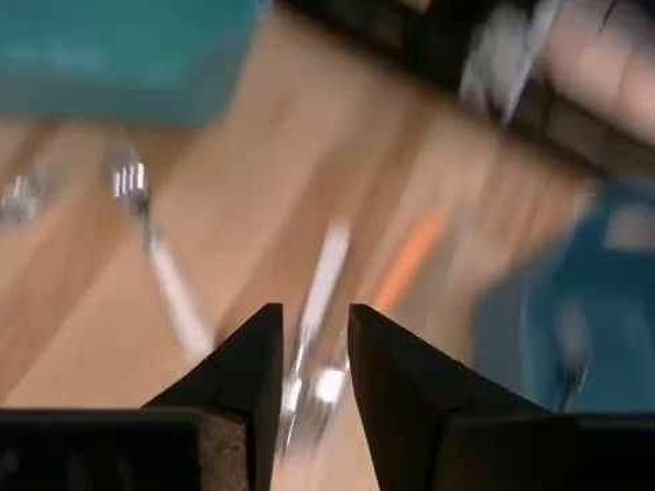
[request] My fingers vs the white fork at 325,285: how far apart, left to right?
[reply] right by 2.6 cm
[request] What's the remaining forward stroke to the white fork at 325,285?
[reply] 19.3 cm
